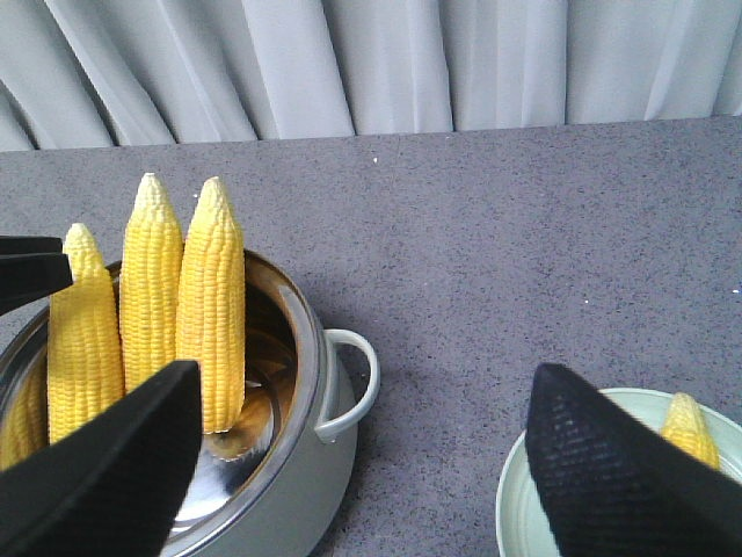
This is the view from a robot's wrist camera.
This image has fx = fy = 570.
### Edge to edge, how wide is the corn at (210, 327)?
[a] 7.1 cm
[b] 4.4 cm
b

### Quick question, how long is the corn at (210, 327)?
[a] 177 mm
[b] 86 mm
a

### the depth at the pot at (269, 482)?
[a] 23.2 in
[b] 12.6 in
b

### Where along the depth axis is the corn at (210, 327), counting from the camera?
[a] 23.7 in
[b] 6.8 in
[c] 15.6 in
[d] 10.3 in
c

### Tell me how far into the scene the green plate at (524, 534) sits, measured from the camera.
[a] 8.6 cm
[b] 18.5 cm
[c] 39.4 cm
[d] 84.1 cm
c

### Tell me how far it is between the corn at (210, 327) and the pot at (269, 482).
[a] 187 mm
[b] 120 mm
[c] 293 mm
b

